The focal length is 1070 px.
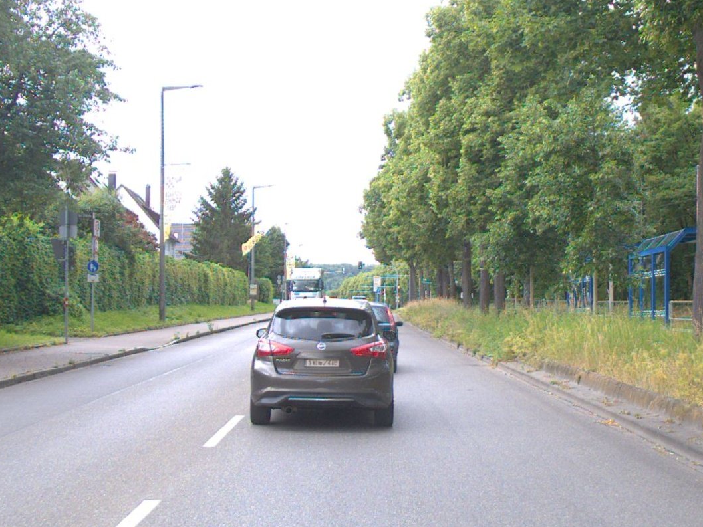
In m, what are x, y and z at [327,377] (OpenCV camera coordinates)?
(-0.27, 1.26, 12.43)

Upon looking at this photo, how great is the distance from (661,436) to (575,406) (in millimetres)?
4055

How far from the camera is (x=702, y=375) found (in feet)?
42.7

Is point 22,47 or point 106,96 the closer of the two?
point 22,47

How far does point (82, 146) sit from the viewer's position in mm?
25726

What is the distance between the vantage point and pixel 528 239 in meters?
33.8

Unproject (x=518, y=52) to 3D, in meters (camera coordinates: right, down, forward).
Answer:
(2.62, -3.15, 16.88)

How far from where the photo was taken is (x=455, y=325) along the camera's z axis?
40618 mm

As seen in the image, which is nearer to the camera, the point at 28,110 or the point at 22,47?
the point at 22,47

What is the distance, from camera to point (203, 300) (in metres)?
76.9

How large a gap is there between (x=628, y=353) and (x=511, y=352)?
9.99 metres

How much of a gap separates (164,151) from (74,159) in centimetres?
2351

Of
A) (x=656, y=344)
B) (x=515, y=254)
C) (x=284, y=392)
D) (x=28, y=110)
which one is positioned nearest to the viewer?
(x=284, y=392)

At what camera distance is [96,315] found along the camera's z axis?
145ft

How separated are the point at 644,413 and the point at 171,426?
19.8 feet

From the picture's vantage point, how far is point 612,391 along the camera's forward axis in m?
16.5

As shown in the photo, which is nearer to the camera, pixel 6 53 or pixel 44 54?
pixel 6 53

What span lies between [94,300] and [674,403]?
28.8m

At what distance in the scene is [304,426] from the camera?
43.0 feet

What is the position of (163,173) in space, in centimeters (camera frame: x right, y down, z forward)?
(-903, -413, 5218)

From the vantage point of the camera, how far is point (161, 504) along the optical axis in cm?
809

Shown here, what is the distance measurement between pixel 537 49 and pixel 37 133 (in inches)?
587

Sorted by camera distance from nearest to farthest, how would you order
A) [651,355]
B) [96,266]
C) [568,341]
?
[651,355], [568,341], [96,266]
